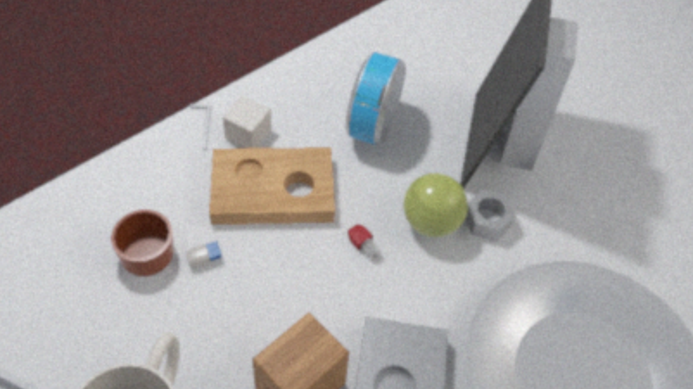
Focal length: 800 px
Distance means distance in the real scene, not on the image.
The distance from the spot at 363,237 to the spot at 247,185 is 11.5 centimeters.
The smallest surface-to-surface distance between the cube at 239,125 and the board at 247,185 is 0.8 centimeters.
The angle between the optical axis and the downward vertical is 35 degrees.
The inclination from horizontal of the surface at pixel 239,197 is 0 degrees.
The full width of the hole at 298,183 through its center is 2.8 centimeters.
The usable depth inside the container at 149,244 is 2.7 centimeters.
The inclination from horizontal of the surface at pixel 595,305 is 22 degrees.
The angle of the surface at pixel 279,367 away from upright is 90 degrees.
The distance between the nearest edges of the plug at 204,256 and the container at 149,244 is 1.1 centimeters.
